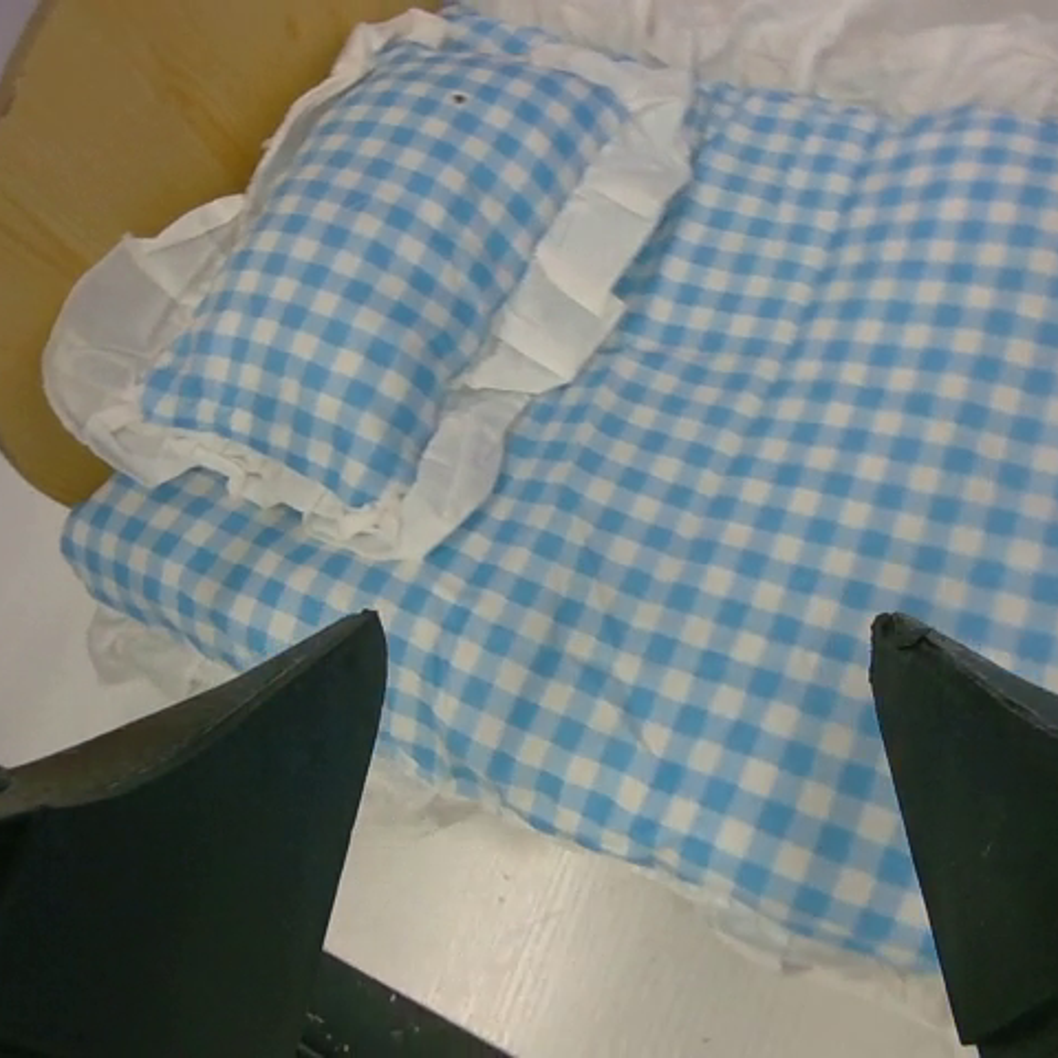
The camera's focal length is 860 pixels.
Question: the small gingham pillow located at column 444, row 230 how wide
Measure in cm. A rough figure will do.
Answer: 17cm

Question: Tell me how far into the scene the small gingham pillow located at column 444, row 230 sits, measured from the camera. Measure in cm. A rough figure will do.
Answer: 36cm

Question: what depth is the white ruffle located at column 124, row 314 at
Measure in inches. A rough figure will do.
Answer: 14in

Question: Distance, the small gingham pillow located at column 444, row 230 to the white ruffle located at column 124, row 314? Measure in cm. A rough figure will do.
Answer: 14cm

